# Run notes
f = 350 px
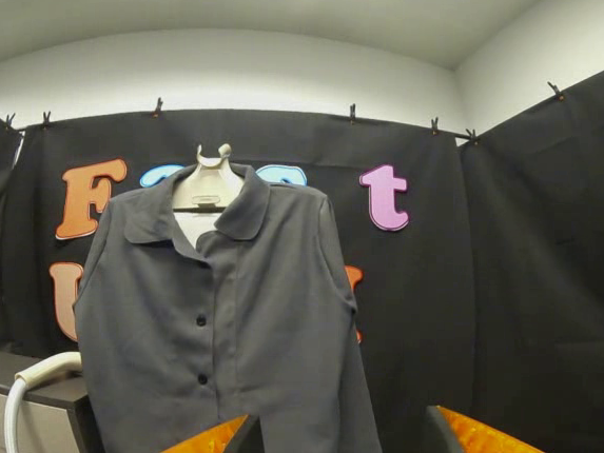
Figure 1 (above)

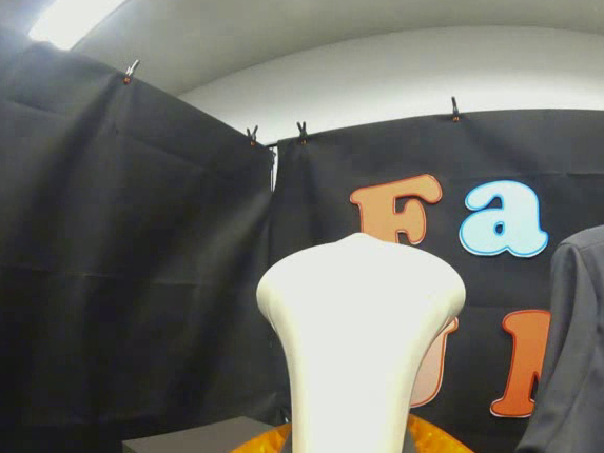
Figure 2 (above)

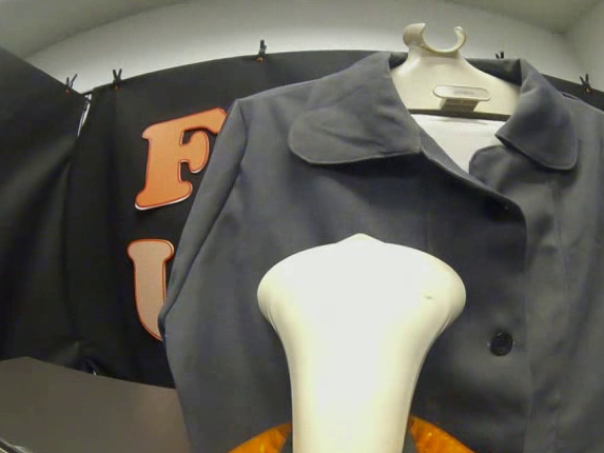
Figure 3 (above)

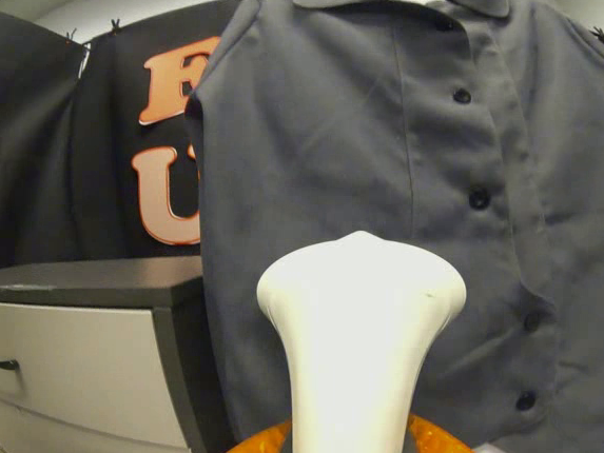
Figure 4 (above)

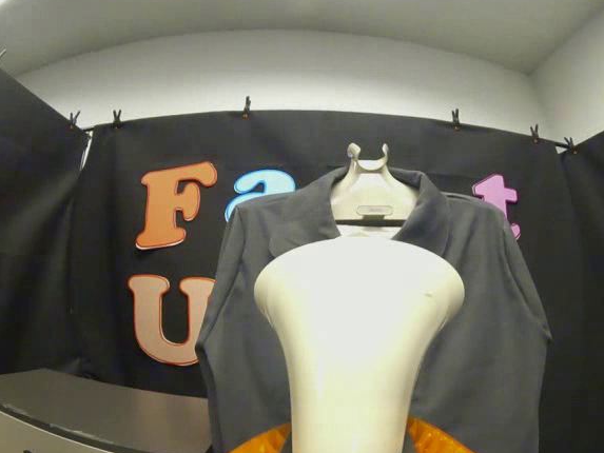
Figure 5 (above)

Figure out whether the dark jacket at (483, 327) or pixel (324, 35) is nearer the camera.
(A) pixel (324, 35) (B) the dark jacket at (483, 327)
(B)
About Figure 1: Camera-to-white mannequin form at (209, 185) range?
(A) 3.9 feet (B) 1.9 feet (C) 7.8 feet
(B)
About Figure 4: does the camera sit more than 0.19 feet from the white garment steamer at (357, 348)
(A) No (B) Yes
(B)
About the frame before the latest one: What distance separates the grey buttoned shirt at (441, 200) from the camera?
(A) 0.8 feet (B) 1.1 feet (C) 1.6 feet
(A)
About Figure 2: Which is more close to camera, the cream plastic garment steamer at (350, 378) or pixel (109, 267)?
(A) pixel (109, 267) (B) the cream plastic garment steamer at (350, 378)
(B)
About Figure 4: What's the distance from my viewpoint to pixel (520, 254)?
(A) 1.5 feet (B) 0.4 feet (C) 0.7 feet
(C)
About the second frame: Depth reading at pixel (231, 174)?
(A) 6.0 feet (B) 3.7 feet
(B)
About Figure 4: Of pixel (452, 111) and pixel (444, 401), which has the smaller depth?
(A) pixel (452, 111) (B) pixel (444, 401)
(B)
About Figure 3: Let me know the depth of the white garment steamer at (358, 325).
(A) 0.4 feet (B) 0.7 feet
(A)
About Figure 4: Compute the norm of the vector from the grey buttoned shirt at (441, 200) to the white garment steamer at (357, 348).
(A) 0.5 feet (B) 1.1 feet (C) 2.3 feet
(A)
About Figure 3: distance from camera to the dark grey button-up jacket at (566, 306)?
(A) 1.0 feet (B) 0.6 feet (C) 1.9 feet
(B)
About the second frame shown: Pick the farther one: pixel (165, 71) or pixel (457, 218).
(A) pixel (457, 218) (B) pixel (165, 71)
(B)
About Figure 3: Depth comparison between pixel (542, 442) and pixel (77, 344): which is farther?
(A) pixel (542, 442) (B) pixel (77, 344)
(B)
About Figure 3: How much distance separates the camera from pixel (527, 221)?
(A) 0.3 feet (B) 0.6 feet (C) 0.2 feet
(B)
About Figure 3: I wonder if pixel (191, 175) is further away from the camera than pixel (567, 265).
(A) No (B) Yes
(B)
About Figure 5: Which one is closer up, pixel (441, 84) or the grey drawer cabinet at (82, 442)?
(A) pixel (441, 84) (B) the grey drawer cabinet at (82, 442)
(B)
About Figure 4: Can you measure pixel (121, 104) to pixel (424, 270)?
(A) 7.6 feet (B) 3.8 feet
(B)
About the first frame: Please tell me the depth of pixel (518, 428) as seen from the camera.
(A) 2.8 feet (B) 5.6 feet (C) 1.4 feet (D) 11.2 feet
(A)
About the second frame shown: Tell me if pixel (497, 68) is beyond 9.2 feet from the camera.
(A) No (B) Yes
(A)
